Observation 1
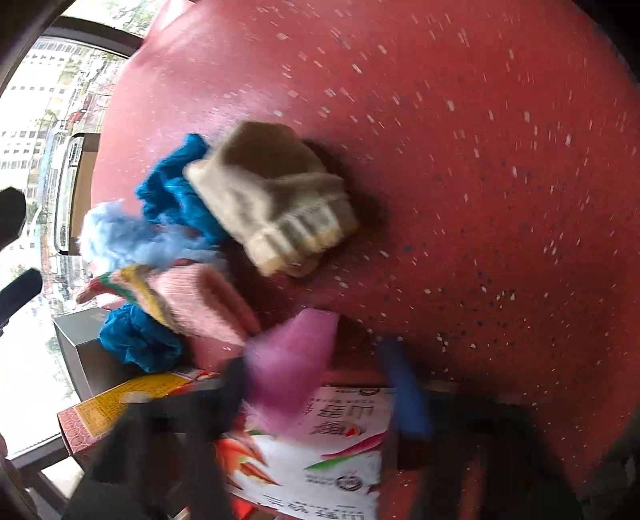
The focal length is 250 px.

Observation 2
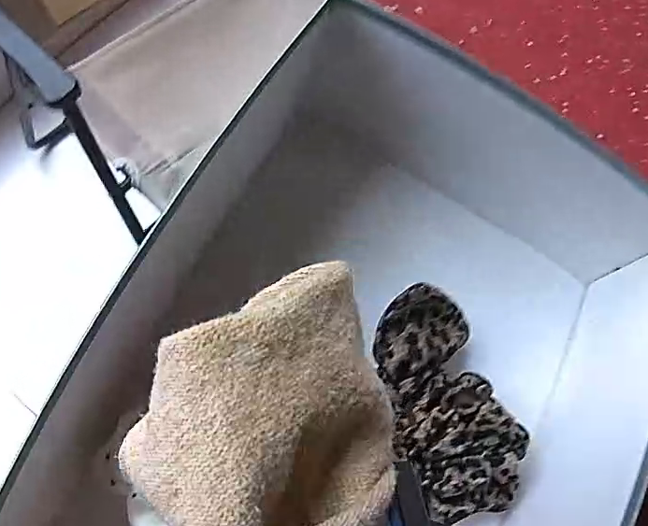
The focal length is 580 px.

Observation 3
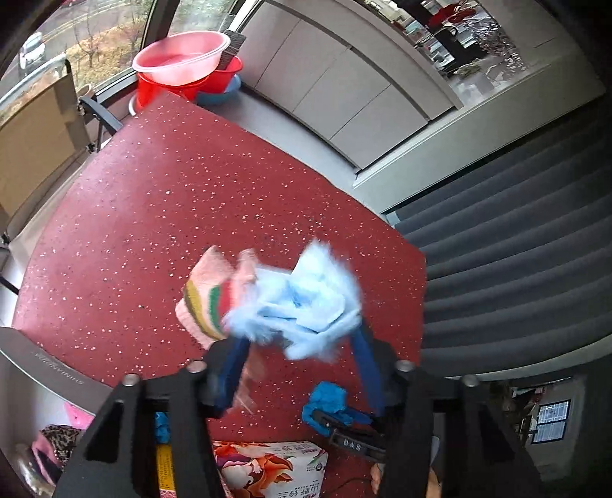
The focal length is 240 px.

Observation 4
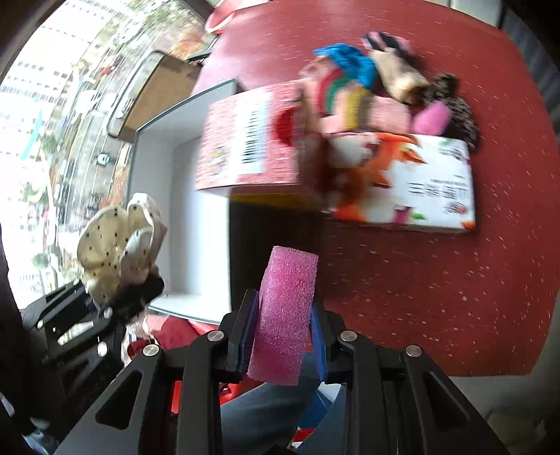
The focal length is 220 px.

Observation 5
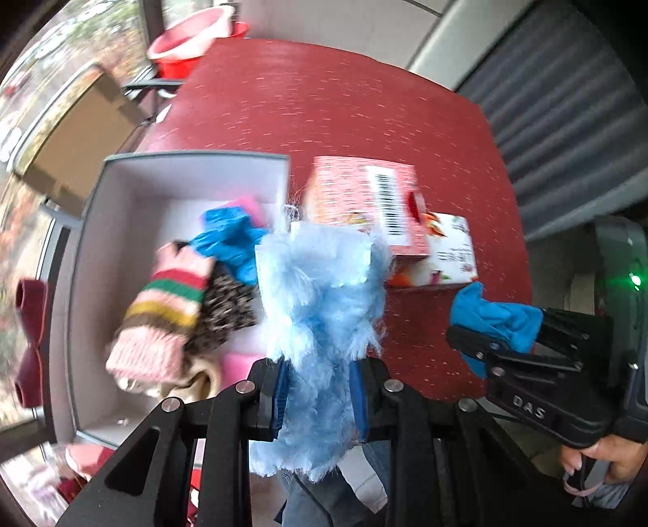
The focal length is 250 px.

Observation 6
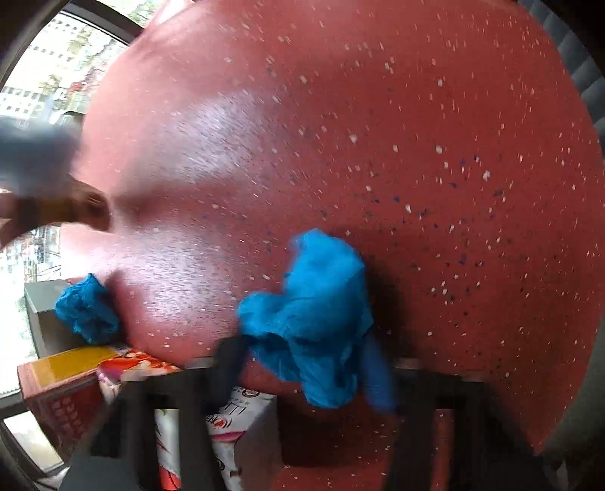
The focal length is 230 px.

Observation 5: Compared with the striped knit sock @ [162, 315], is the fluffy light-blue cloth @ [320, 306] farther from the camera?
nope

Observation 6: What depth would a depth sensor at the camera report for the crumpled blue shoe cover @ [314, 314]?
In camera coordinates, the crumpled blue shoe cover @ [314, 314] has a depth of 9 centimeters.

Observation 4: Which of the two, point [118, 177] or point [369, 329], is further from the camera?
Looking at point [118, 177] and point [369, 329], the one further back is point [118, 177].

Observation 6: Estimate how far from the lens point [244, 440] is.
Point [244, 440] has a depth from the camera of 9 centimeters.

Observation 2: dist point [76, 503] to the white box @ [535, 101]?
In the real scene, point [76, 503] and the white box @ [535, 101] are separated by 26 centimeters, point to point.

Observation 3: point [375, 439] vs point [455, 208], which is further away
Of the two, point [375, 439] and point [455, 208], the farther is point [455, 208].

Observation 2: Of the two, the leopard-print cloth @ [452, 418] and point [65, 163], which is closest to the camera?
Comparing how far the leopard-print cloth @ [452, 418] and point [65, 163] are from the camera, the nearer is the leopard-print cloth @ [452, 418].

